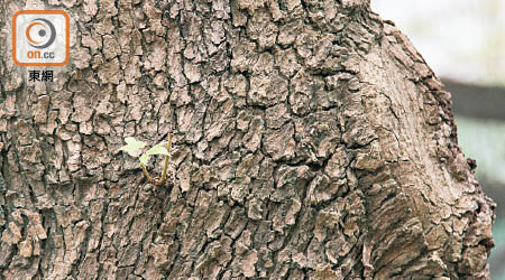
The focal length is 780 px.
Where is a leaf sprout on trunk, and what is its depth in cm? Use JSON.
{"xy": [149, 152], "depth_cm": 91.4}
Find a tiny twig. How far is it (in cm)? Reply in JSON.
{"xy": [166, 161], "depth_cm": 93.2}
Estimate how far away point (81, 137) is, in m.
0.969
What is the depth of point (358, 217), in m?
0.975
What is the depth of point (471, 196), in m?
1.072
